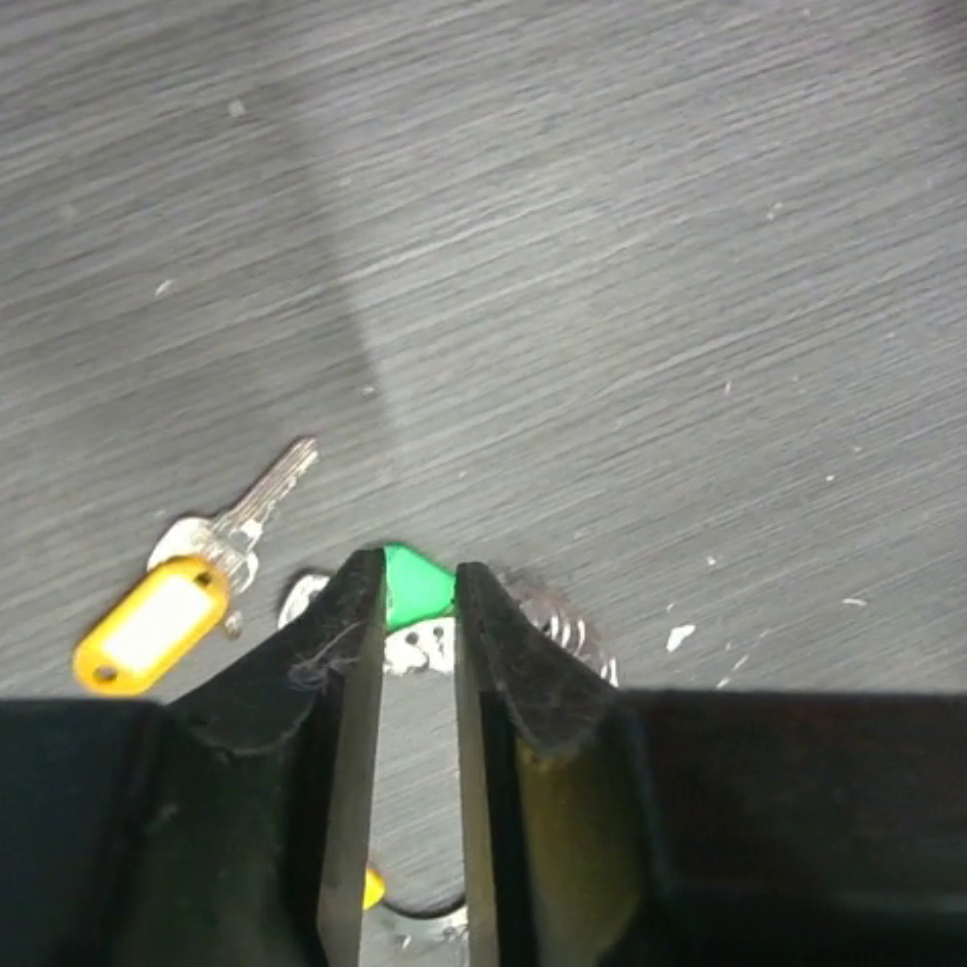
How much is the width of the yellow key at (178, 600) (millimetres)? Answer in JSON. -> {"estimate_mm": 22}
